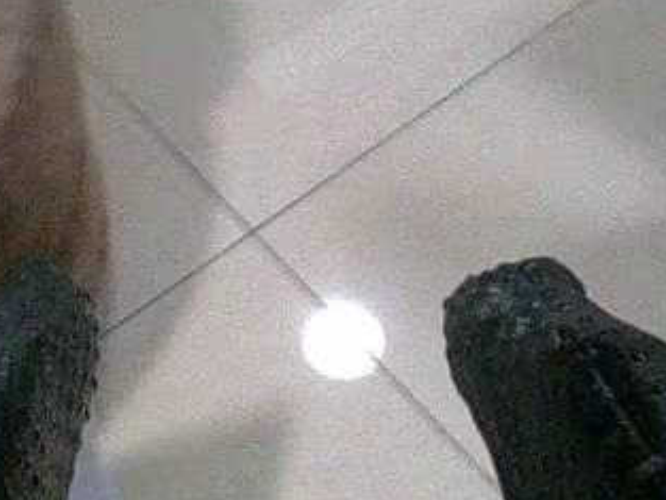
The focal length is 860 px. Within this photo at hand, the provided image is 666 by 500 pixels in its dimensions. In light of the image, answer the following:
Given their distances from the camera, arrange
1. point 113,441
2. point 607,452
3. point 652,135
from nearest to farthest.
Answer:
point 607,452 → point 113,441 → point 652,135

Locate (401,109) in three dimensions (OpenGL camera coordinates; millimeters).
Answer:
(69, 147, -926)

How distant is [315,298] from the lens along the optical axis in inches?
32.04

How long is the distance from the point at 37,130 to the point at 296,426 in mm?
348

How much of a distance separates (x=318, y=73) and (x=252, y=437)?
16.46 inches

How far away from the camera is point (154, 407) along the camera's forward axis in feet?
2.48

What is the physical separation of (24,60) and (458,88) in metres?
0.53

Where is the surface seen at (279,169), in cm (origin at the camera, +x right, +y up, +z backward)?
(-5.6, 8.3, -89.1)

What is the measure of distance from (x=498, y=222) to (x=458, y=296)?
0.76 meters

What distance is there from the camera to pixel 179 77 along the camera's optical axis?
3.143 feet

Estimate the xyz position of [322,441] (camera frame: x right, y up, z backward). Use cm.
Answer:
(-1.1, -16.2, -73.8)

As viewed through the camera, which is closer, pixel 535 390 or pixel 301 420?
pixel 535 390

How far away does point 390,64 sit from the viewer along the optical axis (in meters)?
0.96

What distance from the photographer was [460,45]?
96.9 cm

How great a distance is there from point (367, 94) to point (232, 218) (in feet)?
0.67

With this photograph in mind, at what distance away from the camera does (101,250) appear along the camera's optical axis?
2.443 ft

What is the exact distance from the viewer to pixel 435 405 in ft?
2.48

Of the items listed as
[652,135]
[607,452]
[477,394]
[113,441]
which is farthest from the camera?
[652,135]

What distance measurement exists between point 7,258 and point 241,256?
32.9cm

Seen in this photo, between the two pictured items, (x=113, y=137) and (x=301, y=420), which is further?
(x=113, y=137)

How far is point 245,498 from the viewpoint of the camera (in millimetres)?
712

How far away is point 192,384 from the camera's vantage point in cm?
76.8
